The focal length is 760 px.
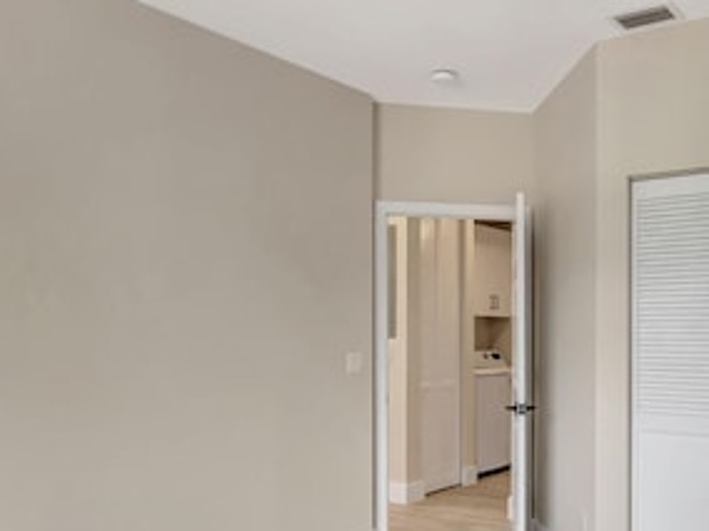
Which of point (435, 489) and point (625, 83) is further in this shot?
point (435, 489)

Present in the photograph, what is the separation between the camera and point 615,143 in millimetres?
3480

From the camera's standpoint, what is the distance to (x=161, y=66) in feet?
12.2

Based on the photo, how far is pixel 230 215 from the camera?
394 cm

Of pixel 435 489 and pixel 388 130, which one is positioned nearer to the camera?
pixel 388 130

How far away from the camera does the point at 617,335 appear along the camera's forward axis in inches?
136

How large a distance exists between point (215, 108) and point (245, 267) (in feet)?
2.52

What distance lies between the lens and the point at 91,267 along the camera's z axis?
3.43m

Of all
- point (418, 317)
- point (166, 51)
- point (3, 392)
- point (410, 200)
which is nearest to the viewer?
point (3, 392)

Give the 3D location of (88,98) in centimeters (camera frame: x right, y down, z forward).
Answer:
(-103, -67, 347)

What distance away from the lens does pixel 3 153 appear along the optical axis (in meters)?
3.22

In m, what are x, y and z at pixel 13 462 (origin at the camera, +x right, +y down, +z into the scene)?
(-1.23, 0.75, 3.17)

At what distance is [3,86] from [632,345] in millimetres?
2766

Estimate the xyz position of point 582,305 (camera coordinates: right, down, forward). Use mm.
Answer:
(1158, 200, 3725)

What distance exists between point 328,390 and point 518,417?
1.07 meters

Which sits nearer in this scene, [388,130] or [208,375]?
[208,375]

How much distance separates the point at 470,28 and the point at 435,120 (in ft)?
3.87

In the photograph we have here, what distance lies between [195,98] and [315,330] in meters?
1.31

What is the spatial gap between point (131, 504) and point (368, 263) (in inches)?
71.1

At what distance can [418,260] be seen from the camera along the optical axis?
605cm

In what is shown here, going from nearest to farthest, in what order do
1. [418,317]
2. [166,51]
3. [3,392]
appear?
1. [3,392]
2. [166,51]
3. [418,317]

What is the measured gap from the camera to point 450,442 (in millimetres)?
6313

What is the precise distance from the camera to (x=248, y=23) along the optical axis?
12.3 ft
